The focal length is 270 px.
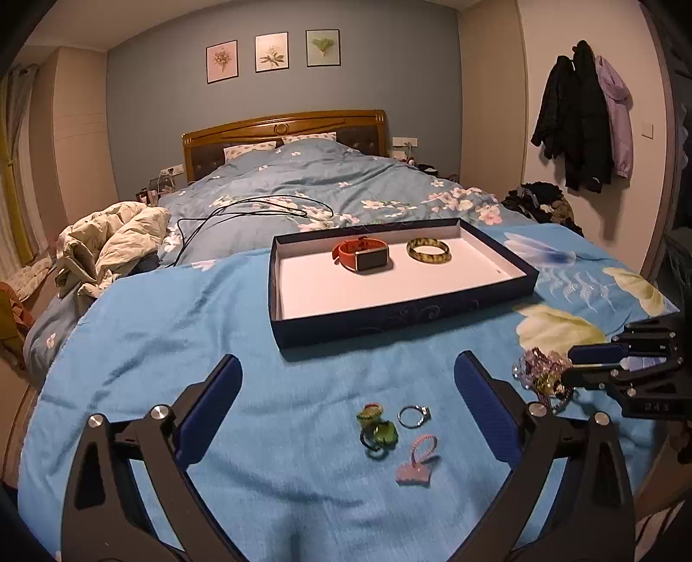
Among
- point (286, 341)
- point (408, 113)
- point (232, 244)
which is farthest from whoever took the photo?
point (408, 113)

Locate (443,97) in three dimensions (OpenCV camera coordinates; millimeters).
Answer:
(949, -1790, 2040)

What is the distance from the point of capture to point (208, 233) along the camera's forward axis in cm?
57.3

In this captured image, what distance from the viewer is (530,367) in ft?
0.584

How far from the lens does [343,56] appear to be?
1731 millimetres

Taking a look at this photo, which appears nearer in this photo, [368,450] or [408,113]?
[368,450]

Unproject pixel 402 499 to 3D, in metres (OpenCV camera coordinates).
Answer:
(0.031, 0.125, 0.111)

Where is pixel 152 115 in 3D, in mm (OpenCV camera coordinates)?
(-1828, -1535, 1615)

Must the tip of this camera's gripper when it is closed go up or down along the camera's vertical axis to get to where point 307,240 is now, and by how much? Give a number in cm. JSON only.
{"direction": "up", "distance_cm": 9.0}

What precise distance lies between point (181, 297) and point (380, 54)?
258.3 centimetres

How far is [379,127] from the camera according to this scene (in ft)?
6.847

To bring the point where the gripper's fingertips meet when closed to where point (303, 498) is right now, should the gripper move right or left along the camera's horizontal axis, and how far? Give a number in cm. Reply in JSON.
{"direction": "left", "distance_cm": 2.5}

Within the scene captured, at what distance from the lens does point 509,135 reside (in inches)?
64.34

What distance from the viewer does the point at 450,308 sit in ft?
0.789

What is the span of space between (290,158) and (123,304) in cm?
158.9

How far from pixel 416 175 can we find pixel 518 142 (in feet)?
4.058

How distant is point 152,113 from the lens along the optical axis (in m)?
1.600

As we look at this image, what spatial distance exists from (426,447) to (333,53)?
2618 millimetres

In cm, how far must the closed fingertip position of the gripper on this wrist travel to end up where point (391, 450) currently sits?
7.9

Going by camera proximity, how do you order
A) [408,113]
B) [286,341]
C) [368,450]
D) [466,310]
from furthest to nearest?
[408,113]
[466,310]
[286,341]
[368,450]

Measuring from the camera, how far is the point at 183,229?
0.748m

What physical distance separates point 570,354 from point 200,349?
0.334m

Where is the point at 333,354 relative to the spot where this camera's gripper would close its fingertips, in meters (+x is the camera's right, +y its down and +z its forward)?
(-0.012, 0.028, 0.086)

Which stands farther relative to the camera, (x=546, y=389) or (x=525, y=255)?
(x=525, y=255)

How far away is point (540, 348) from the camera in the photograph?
19.8 centimetres

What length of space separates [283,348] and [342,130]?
226.1 centimetres

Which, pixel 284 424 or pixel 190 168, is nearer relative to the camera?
pixel 284 424
